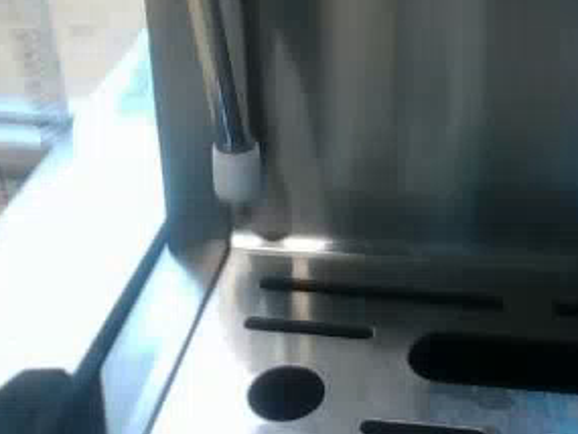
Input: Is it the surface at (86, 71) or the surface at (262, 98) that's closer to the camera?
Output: surface at (262, 98)
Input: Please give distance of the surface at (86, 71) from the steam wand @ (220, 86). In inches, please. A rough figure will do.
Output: 10
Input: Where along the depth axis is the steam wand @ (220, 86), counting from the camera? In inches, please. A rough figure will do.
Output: 13
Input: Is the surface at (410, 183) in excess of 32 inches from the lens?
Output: No.
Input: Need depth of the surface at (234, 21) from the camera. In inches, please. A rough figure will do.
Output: 12
